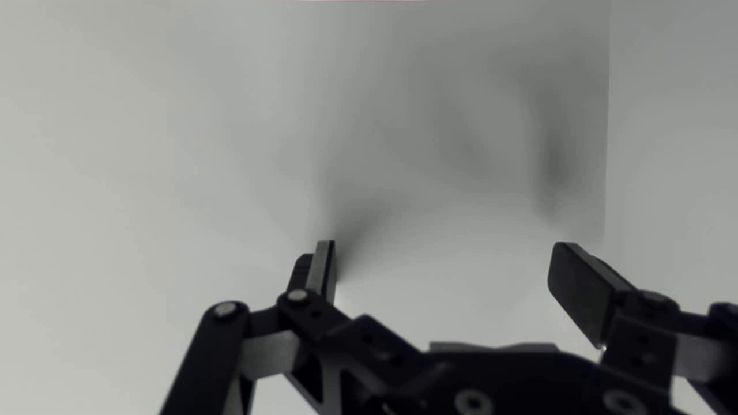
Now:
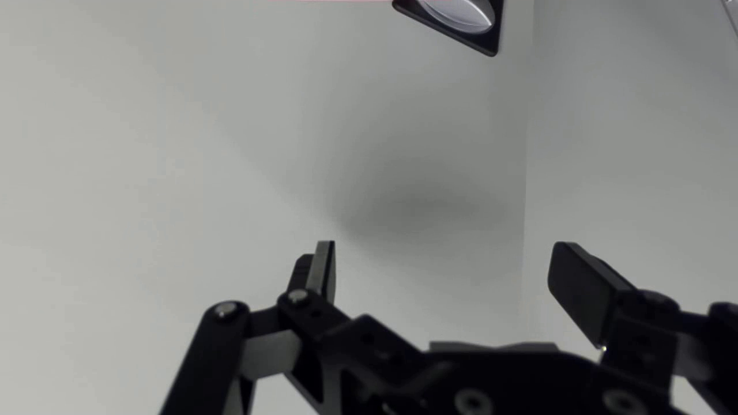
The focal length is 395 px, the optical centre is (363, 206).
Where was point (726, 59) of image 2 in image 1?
out of view
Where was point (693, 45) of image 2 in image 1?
out of view
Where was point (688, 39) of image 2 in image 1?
out of view
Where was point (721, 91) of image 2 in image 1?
out of view
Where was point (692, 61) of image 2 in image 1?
out of view
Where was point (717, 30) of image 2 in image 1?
out of view
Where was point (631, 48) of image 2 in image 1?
out of view
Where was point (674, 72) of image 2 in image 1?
out of view
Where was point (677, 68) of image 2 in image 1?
out of view
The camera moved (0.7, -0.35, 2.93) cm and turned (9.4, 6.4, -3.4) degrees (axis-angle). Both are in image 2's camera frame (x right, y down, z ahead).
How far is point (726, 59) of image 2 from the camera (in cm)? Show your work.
Same point in image 1: out of view, so can't triangulate
Estimated depth ≈ 79.4 cm
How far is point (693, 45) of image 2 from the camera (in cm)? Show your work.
Same point in image 1: out of view, so can't triangulate
Estimated depth ≈ 73.8 cm
